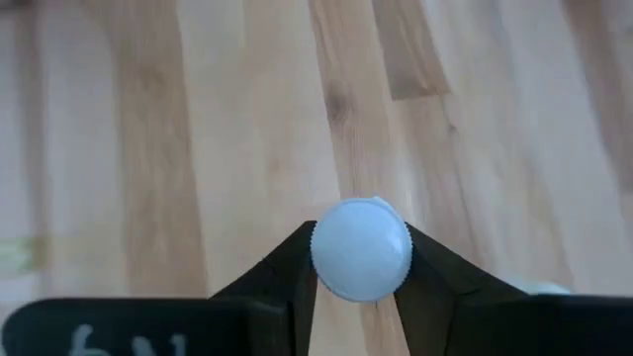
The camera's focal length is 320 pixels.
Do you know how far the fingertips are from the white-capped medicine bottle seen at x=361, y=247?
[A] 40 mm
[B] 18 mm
[B] 18 mm
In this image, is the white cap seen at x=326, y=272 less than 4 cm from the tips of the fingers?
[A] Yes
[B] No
[A] Yes
